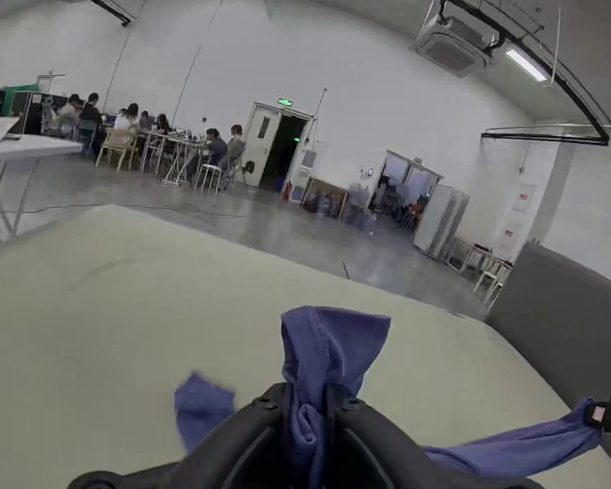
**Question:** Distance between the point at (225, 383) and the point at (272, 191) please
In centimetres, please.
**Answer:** 703.7 centimetres

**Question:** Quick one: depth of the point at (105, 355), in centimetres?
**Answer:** 36.3 centimetres

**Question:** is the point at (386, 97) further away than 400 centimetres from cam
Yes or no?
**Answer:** Yes

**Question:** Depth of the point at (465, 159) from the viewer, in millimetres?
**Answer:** 6871 millimetres

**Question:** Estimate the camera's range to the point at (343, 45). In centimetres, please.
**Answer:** 596.2 centimetres

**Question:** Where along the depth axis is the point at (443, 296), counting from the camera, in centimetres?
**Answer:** 361.4 centimetres

